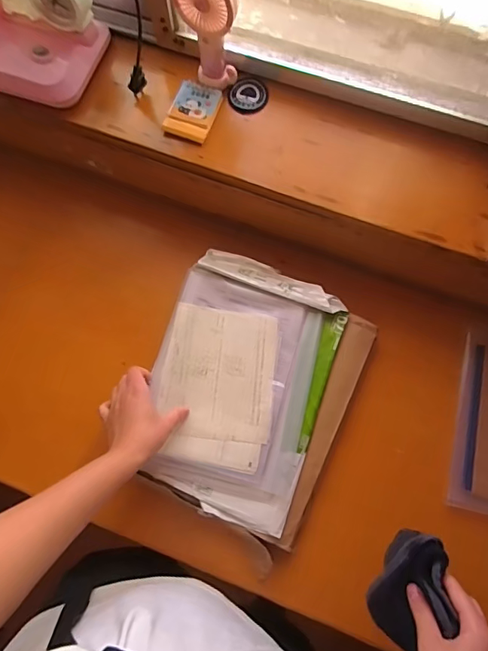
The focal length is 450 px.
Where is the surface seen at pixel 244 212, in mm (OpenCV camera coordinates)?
(1, -167, 658)

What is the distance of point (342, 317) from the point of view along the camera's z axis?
64.9 centimetres

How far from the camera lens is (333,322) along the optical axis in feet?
2.112

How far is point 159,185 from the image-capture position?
2.230 feet

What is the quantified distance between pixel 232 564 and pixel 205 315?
1.145ft

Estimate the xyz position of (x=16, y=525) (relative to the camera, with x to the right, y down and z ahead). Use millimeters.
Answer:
(-193, 169, 377)

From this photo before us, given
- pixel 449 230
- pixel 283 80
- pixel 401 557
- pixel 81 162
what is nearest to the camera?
pixel 401 557

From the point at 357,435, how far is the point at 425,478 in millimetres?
104

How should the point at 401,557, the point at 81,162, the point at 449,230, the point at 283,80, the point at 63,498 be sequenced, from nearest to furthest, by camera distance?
the point at 63,498 < the point at 401,557 < the point at 449,230 < the point at 283,80 < the point at 81,162

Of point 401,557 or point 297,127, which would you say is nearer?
point 401,557

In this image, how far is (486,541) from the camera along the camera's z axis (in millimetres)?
651

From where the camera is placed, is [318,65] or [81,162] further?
[81,162]

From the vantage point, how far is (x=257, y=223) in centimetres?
66.4

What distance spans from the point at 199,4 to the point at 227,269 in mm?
328

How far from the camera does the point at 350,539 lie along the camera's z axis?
0.580m

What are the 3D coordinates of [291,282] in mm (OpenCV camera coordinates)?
(71, -63, 659)

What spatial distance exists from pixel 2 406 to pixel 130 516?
30.4 centimetres

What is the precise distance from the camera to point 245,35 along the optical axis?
643mm

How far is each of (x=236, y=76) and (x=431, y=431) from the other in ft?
1.879

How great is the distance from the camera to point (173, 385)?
0.617 meters

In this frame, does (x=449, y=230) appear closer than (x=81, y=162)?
Yes

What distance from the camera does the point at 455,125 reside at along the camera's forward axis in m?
0.623

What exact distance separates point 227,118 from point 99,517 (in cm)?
59.1
